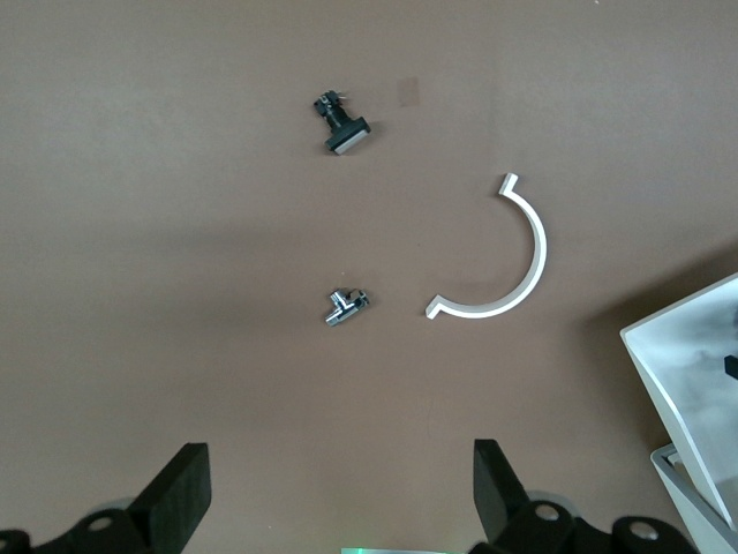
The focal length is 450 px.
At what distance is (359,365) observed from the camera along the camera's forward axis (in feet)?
1.931

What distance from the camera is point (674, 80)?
0.480 metres

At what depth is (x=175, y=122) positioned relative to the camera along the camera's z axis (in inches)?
20.58

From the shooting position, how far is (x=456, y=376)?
0.584 m

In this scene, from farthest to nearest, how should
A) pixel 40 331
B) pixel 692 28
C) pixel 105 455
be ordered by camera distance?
pixel 105 455 → pixel 40 331 → pixel 692 28

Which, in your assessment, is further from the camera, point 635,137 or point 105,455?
point 105,455

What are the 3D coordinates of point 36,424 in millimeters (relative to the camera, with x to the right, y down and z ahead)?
(-488, 206, 643)

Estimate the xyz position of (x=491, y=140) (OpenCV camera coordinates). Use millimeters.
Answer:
(136, -161, 507)

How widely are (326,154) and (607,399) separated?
47.5 cm

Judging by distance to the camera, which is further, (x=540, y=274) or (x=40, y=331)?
(x=40, y=331)

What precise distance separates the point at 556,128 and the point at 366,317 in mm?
314

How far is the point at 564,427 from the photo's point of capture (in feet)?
1.949

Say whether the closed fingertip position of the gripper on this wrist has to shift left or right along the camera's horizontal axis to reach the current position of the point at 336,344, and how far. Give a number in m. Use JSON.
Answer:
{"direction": "left", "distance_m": 0.037}

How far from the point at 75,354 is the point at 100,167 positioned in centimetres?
26.0

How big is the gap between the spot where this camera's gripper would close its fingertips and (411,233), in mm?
399

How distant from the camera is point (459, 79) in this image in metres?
0.492

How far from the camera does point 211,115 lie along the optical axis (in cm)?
51.8

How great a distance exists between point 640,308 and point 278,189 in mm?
466

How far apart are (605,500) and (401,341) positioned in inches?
14.61

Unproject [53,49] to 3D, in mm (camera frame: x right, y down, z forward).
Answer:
(-367, -268, 510)

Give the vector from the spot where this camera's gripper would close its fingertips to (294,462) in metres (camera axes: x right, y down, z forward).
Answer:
(-0.100, 0.194, 0.468)

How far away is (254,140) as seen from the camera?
1.714 ft

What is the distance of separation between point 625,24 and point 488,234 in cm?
26.0

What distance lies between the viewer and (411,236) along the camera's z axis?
0.541m

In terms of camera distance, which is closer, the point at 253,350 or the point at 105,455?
the point at 253,350

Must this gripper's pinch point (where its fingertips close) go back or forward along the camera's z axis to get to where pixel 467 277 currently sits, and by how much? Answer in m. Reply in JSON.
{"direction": "forward", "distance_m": 0.385}

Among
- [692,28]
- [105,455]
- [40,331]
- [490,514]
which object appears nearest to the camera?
[490,514]
